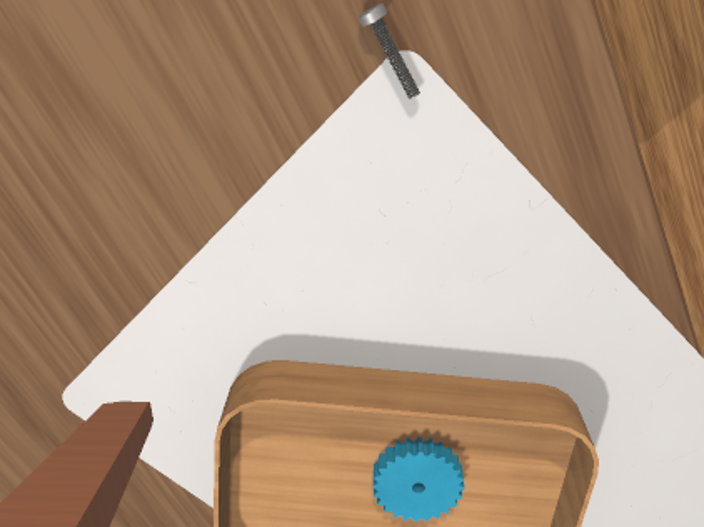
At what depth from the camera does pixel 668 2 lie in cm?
108.9

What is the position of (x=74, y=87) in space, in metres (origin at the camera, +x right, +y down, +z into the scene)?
(-0.120, -0.076, 0.315)

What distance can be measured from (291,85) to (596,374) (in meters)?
0.21

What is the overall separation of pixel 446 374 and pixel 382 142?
0.422 feet

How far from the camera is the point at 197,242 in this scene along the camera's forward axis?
13.55 inches

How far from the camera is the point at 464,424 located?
0.38 metres

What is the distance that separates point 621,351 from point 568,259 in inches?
2.45

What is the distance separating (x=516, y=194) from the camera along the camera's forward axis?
0.33 metres

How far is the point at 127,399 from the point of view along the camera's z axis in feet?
1.26

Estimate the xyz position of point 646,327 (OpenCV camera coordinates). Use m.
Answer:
(0.150, 0.033, 0.355)

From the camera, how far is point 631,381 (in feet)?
1.21

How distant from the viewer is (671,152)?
1187 millimetres

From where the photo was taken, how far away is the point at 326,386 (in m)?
0.35

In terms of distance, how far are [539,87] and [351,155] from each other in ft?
0.29
